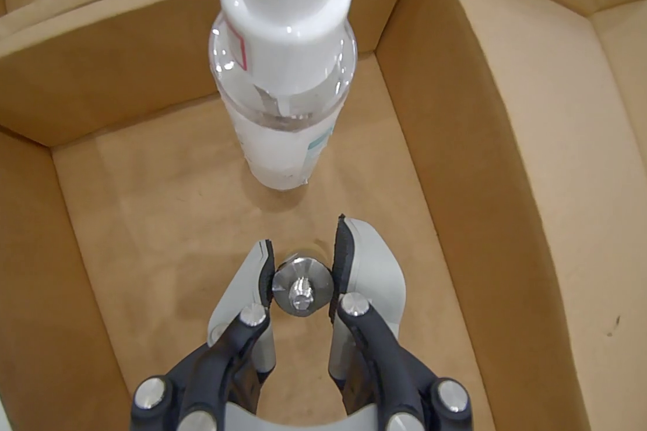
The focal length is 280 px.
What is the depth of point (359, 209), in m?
0.170
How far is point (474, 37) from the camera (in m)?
0.107
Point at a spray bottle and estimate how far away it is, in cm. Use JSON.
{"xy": [283, 46], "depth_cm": 5.4}
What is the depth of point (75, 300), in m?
0.141
